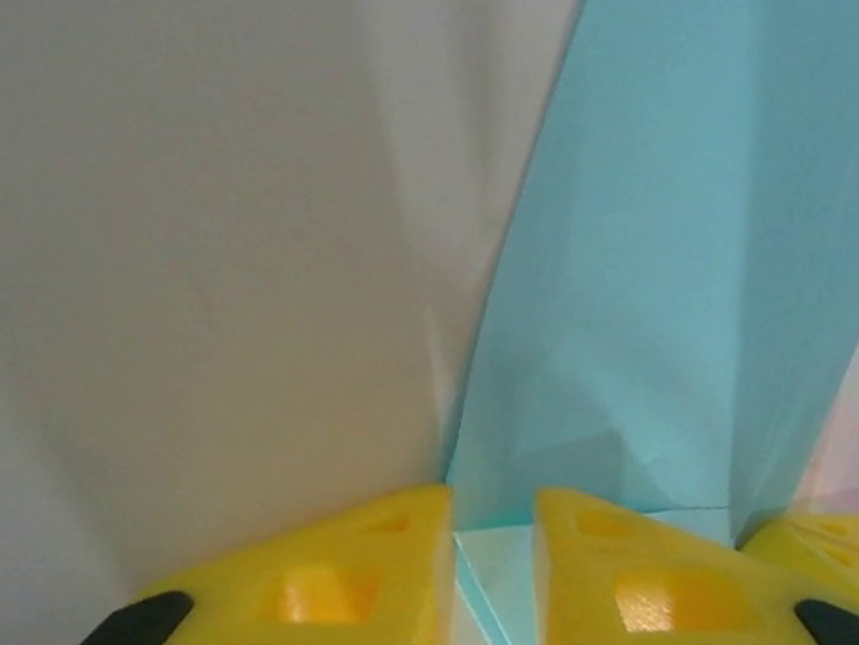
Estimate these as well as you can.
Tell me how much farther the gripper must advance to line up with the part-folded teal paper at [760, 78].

4.5 centimetres more.

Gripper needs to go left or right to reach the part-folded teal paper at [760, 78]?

right

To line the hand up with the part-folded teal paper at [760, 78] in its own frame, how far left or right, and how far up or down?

It's 4.0 centimetres to the right and 4.8 centimetres up.

